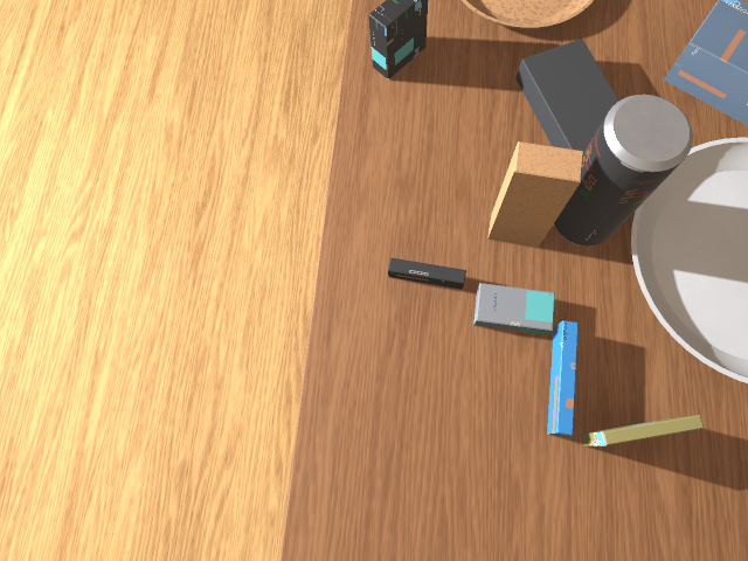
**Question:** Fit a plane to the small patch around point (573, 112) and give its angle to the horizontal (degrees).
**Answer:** 0°

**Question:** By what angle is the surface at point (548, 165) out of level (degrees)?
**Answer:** 0°

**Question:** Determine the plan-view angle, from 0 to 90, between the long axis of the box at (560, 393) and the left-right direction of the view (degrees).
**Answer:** 81°

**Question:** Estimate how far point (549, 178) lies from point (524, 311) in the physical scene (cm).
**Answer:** 11.5 centimetres

